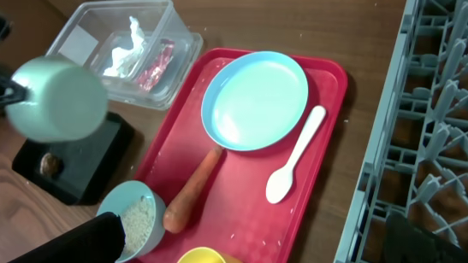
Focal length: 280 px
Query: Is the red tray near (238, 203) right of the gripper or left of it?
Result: Left
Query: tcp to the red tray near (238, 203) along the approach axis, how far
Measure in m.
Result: 0.248 metres
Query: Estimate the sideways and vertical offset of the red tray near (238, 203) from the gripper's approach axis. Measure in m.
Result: Left by 0.020 metres / down by 0.200 metres
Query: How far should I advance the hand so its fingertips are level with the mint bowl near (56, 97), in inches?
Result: 9.4 inches
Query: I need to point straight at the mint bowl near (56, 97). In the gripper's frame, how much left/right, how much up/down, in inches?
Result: Left by 9.2 inches / down by 1.3 inches
